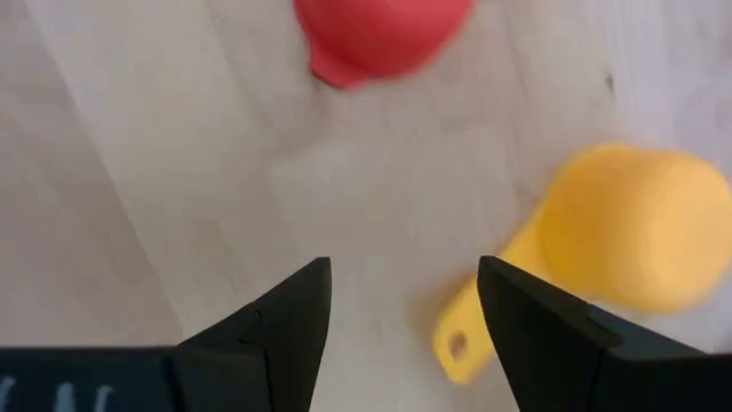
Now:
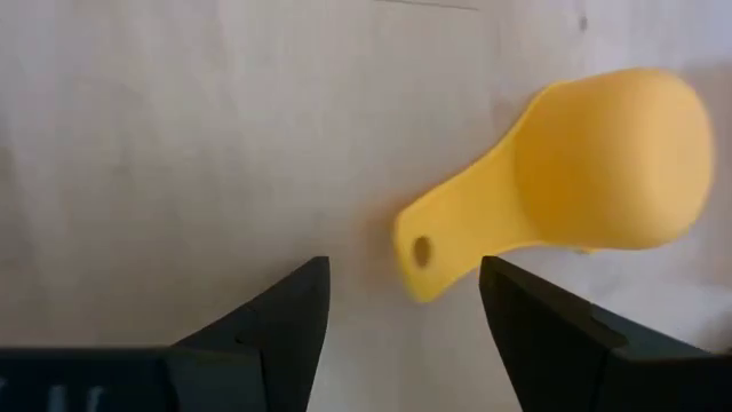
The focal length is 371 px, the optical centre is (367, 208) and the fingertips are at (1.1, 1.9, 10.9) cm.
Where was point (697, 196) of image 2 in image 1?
[714, 270]
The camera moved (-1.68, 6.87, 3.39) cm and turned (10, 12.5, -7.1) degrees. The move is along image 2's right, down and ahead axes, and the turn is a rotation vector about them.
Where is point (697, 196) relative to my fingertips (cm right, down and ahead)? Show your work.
Match in image 1: (714, 270)
Lens distortion: small
Corrected for the turn = (714, 270) rotated by (-10, -12.5, 7.1) degrees = (587, 358)
Parallax in y = 358 - 196 = 162 px
Pixels from centre = 358 - 208 = 150 px
Depth = (focal length * move down - pixels from centre * move ahead) / parallax = (371 * 6.87 - 150 * 3.39) / 162 = (2548.77 - 508.5) / 162 = 2040.27 / 162 = 12.6 cm
Right of the camera = (x - centre x) * depth / focal length = (697 - 367) * 12.6 / 371 = 11.2 cm
Down from the camera = (y - centre y) * depth / focal length = (196 - 208) * 12.6 / 371 = -0.4 cm
From the fingertips = (right, down, depth) - fingertips = (11.2, -0.4, 12.6) - (1.1, 1.9, 10.9) = (10.1, -2.3, 1.7) cm
Would the fingertips close on that exact spot? no
